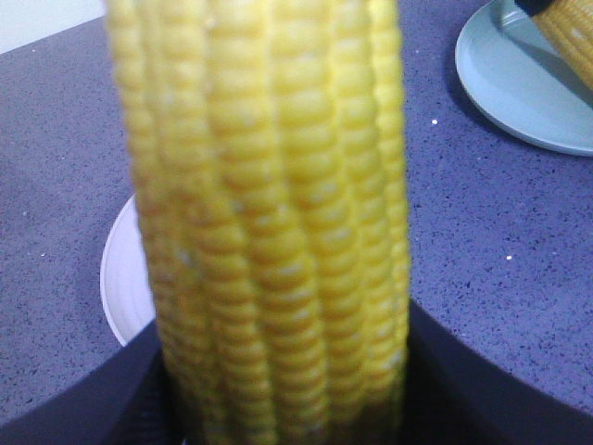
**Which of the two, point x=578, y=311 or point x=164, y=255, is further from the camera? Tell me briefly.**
The farther one is point x=578, y=311.

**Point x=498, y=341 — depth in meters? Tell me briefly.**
Point x=498, y=341 sits about 0.283 m away.

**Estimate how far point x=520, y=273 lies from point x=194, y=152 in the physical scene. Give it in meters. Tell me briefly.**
Somewhere around 0.296 m.

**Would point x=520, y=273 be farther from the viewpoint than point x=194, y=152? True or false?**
true

